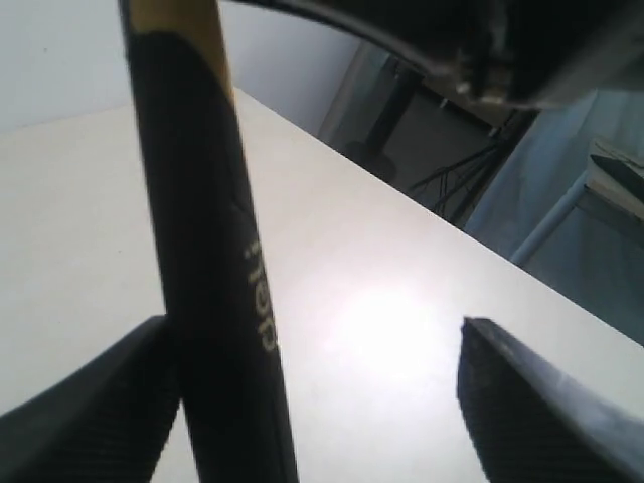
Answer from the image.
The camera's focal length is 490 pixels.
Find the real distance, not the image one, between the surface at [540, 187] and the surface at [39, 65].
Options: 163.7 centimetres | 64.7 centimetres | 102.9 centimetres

163.7 centimetres

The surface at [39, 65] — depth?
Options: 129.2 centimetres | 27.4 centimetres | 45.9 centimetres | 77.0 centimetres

45.9 centimetres

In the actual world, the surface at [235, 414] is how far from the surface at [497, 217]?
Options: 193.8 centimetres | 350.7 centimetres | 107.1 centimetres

193.8 centimetres

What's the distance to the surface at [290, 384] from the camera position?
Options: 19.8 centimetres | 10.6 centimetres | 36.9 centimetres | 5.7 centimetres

36.9 centimetres

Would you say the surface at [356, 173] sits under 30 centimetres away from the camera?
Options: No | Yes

No

